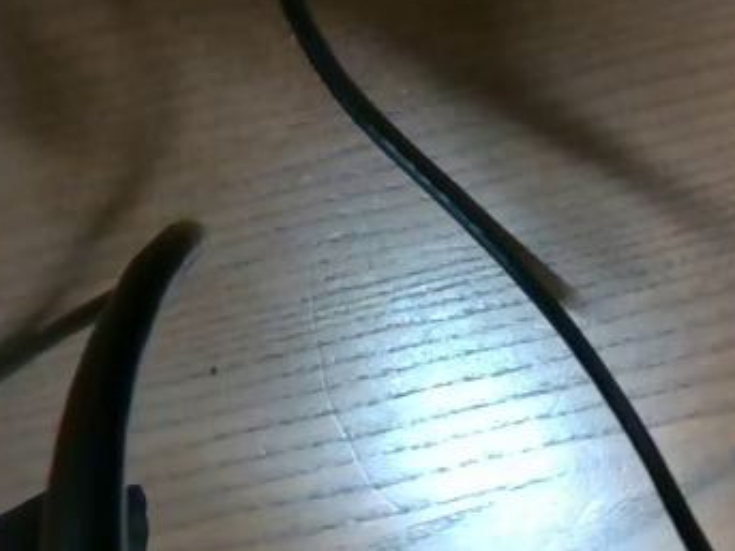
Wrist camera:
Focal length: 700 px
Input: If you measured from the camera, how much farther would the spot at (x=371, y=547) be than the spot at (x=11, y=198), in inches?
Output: The gap is 1.4in.
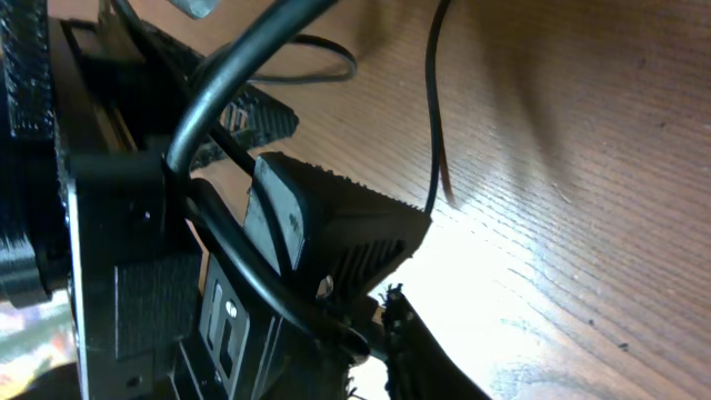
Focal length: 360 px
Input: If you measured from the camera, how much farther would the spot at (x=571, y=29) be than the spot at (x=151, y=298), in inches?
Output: The gap is 3.9in.
